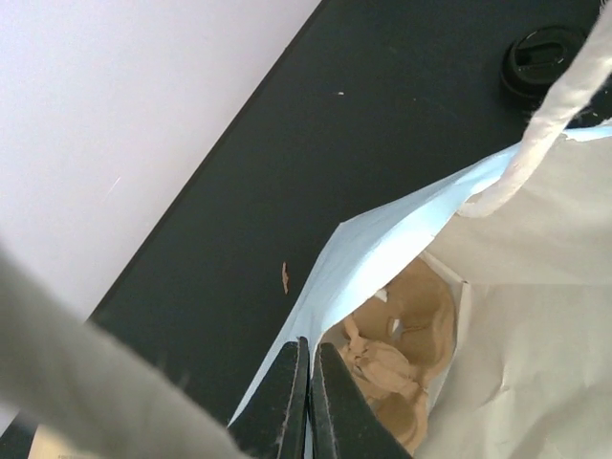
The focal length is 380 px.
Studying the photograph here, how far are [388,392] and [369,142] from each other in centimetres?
31.7

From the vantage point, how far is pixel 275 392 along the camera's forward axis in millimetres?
65

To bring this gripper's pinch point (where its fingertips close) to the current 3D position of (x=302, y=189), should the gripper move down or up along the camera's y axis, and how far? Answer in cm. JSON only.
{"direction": "up", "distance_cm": 8.9}

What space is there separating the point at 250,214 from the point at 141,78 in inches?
9.22

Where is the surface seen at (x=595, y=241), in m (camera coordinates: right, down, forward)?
(0.153, 0.005, 0.197)

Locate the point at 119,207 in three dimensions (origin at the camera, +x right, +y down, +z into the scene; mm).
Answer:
(-280, -37, 554)

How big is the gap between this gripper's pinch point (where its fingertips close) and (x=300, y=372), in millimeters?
22

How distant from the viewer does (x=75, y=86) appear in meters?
0.45

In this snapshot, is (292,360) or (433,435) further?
(433,435)

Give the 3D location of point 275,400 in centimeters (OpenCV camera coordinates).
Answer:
(-0.5, 2.8, 6.3)

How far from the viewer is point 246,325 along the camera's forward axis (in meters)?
0.46

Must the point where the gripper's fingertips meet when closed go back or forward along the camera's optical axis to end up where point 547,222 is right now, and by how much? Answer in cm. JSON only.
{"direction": "forward", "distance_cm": 11.5}

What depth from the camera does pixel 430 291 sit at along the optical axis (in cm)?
31.4

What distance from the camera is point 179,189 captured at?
62.2cm

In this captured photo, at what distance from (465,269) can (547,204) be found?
111mm

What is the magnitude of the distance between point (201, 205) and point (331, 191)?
0.691 ft

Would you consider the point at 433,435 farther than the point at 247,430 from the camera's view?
Yes

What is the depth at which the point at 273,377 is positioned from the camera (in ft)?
0.23

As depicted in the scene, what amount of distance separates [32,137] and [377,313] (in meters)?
0.44

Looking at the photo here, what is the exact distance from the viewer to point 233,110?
0.64 metres

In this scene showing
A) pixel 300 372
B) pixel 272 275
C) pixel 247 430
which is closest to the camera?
pixel 247 430

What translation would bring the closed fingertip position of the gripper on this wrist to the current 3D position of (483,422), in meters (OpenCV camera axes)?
(0.119, 0.096, 0.156)

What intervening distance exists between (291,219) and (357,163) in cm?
11.3

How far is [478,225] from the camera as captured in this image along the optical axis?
0.827 ft

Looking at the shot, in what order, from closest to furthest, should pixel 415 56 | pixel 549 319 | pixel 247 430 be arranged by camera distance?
pixel 247 430 < pixel 549 319 < pixel 415 56

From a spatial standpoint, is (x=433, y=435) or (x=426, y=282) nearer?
(x=433, y=435)

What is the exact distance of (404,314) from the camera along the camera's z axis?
0.32 metres
